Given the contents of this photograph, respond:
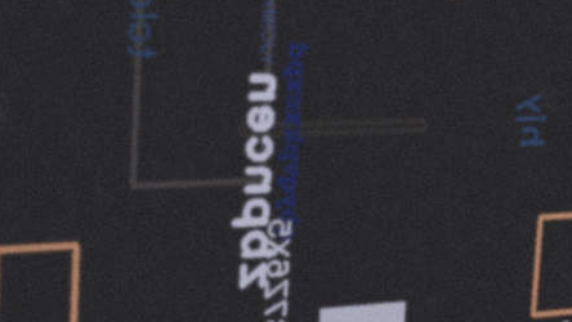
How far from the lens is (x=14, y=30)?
0.700 feet

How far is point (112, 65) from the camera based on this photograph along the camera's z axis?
0.724 ft

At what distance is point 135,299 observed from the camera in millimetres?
229

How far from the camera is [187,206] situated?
0.230 m

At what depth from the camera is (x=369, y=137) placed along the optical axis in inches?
9.53

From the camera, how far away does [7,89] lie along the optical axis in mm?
214
